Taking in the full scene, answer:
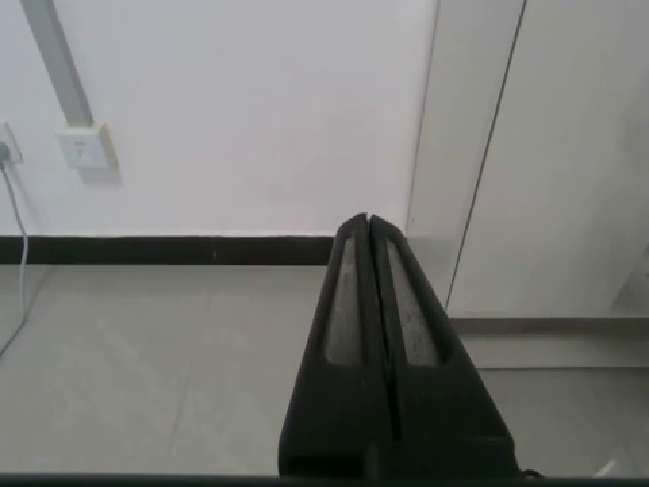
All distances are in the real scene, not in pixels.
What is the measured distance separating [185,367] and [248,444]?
156 millimetres

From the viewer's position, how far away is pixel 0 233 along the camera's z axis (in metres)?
0.754

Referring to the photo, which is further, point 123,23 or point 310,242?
point 310,242

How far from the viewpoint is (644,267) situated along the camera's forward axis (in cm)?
64.8

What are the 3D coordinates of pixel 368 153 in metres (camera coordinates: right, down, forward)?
(0.069, -0.142, 0.697)

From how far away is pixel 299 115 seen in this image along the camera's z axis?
0.658 metres

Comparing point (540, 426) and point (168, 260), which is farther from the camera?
point (168, 260)

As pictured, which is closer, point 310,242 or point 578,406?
point 578,406

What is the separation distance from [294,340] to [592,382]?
0.466 meters

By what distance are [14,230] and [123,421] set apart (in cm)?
39.9

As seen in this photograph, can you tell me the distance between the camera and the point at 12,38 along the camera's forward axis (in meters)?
0.586

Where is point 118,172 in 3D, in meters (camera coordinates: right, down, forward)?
(-0.326, -0.112, 0.700)

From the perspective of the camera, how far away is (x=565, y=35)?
376 millimetres

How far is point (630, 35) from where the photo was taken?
0.381m

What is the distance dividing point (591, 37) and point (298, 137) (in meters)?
0.405

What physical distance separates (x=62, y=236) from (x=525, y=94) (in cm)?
74.0

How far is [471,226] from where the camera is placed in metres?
0.495

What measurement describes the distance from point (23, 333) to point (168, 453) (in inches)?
12.92

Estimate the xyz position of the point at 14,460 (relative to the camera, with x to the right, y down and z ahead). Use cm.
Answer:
(-39.6, 27.7, 55.8)

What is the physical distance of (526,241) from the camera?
1.701 feet

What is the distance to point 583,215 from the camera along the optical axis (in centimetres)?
50.0
